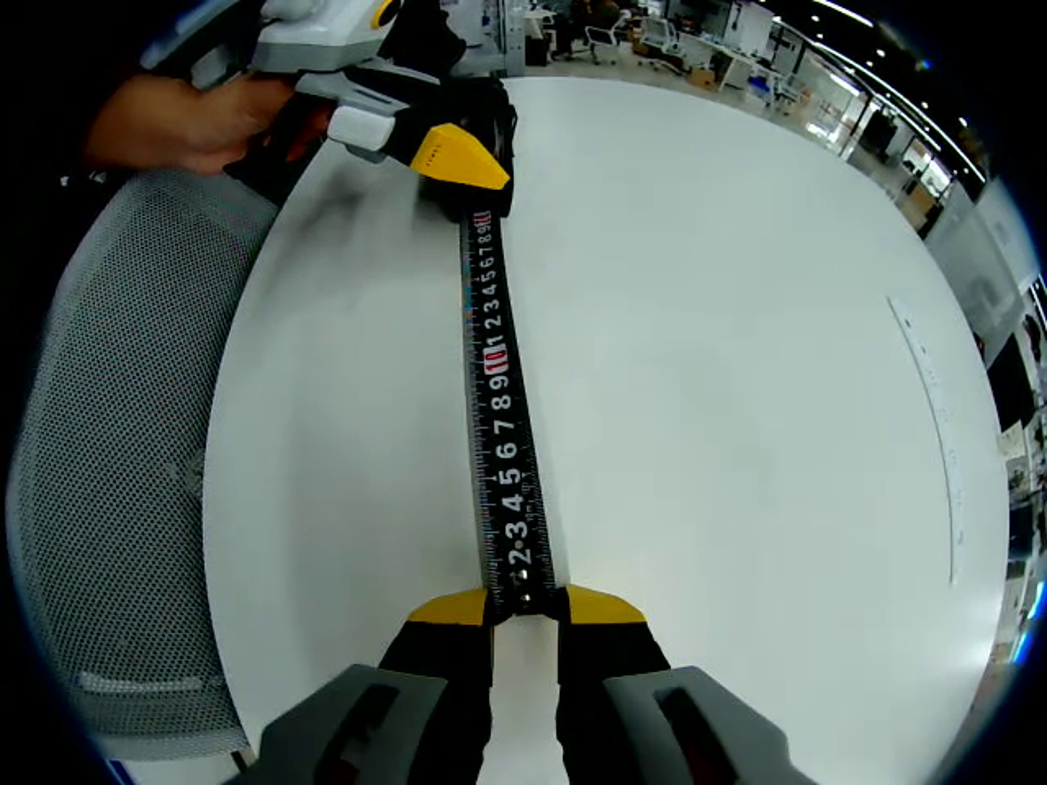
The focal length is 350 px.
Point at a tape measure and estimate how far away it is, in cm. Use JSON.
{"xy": [507, 486], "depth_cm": 11.9}
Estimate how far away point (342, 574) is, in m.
0.127
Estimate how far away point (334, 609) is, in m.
0.122
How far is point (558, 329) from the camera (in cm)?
15.9
